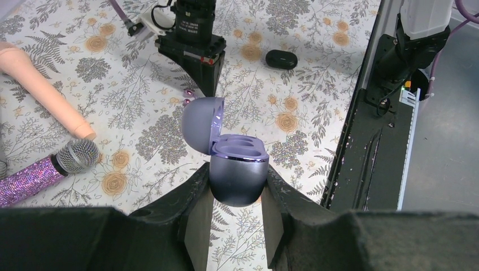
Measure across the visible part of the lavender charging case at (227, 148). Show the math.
True span: about 5.5 cm
Edges: (201, 97), (254, 201)
Span in pixels = sqrt((254 - 201)^2 + (201 - 97)^2) = 117 px
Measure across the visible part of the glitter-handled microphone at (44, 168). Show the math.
True span: about 4.0 cm
Edges: (40, 159), (52, 184)
Span in pixels = sqrt((52 - 40)^2 + (184 - 159)^2) = 28 px
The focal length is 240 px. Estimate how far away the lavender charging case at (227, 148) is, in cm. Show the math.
Distance from the camera = focal length * true span / span in pixels = 240 * 5.5 / 117 = 11.3 cm
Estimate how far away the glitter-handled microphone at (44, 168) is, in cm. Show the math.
Distance from the camera = focal length * true span / span in pixels = 240 * 4.0 / 28 = 34.3 cm
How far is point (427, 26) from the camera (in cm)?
37.9
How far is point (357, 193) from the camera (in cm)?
44.1
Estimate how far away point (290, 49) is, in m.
0.534
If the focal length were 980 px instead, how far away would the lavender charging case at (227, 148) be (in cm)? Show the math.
Distance from the camera = focal length * true span / span in pixels = 980 * 5.5 / 117 = 46.1 cm
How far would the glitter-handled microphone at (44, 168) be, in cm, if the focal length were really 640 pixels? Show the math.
Distance from the camera = focal length * true span / span in pixels = 640 * 4.0 / 28 = 91.4 cm
